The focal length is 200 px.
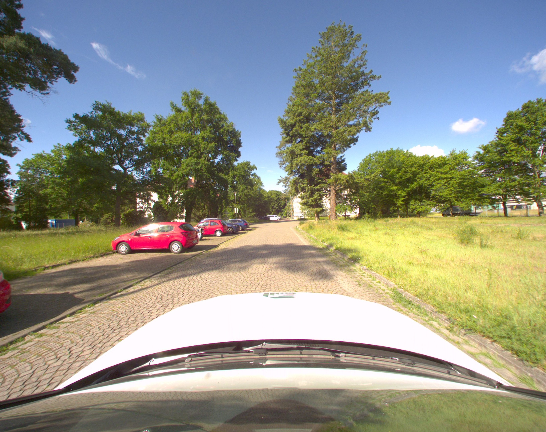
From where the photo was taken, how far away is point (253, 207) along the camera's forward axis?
258 feet

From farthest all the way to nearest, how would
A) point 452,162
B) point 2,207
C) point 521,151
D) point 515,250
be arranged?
point 2,207, point 452,162, point 521,151, point 515,250

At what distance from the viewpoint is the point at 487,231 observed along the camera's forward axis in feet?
38.6

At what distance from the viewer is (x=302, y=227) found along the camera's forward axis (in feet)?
74.6

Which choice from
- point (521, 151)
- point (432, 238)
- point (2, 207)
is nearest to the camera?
point (432, 238)

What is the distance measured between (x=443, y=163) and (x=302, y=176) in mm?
21225

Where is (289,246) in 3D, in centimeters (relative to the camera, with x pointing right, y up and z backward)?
(62, -154, -999)

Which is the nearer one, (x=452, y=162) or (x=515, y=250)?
(x=515, y=250)

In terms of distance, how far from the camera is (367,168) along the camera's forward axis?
5791 cm

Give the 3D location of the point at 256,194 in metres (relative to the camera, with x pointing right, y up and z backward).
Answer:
(-7.60, 7.43, -75.12)

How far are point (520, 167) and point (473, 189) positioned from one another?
9.80 metres

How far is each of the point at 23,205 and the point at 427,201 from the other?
70.1 m

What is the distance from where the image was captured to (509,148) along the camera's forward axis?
19.3m

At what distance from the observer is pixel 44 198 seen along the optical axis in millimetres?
37494

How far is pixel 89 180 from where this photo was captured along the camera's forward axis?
27.5 metres

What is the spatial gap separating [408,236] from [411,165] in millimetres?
28584

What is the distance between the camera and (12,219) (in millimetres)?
33171

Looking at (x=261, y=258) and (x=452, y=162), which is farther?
(x=452, y=162)

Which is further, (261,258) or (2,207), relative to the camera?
(2,207)

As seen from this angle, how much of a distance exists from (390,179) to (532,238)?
100 ft

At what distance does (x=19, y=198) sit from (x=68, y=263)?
46985mm

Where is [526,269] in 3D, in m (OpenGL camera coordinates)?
(5.72, -1.24, -4.67)

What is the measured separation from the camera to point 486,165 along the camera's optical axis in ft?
74.4
